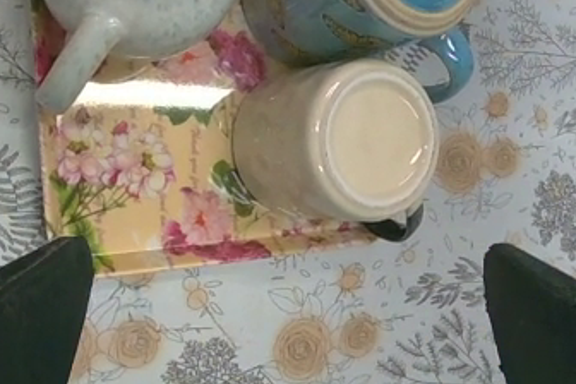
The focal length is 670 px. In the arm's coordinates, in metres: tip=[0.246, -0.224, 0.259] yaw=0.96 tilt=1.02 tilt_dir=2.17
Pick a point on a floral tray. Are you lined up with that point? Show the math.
Floral tray: at (139, 179)
Going straight down, the gripper lands at: (66, 229)
Gap right in the image ≈ 0.038 m
Gap up in the image ≈ 0.028 m
Image right, in the arm's axes = (cos(yaw), sin(yaw)) = (cos(0.96), sin(0.96)) = (0.574, 0.819)
Image up, in the arm's axes = (-sin(yaw), cos(yaw)) = (-0.819, 0.574)
Move = gap right * image right + gap up * image up = 0.038 * (0.574, 0.819) + 0.028 * (-0.819, 0.574) = (-0.001, 0.047) m
Target = tip + move = (0.246, -0.224) + (-0.001, 0.047) = (0.245, -0.177) m
Length of the move = sqrt((-0.001)^2 + 0.047^2) = 0.047 m
Lined up (within 0.02 m)? 0.047 >= 0.02, so no
